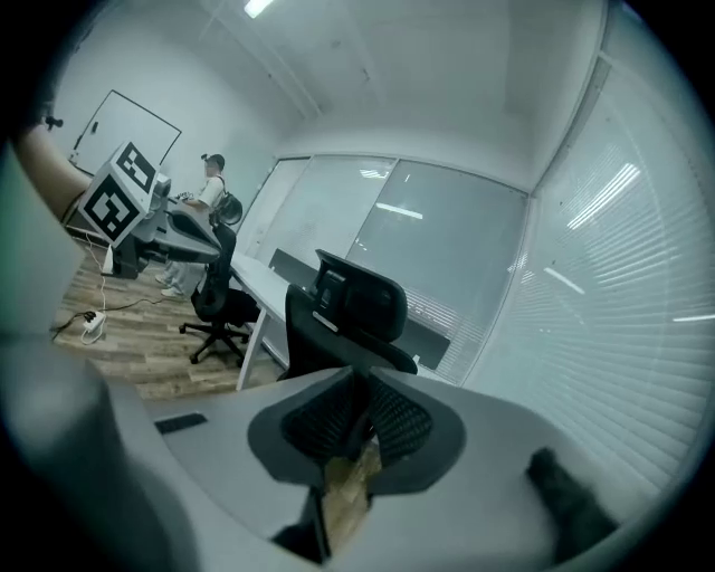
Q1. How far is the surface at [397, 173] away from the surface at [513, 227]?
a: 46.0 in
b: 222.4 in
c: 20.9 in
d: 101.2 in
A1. a

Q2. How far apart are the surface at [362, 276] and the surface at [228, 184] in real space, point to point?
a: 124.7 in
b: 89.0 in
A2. a

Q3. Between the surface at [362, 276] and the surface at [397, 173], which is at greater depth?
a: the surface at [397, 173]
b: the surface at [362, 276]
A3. a

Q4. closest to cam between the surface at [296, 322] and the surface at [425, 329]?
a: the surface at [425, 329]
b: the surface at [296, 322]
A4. b

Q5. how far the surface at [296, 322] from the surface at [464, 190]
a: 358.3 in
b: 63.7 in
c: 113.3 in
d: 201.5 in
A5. b

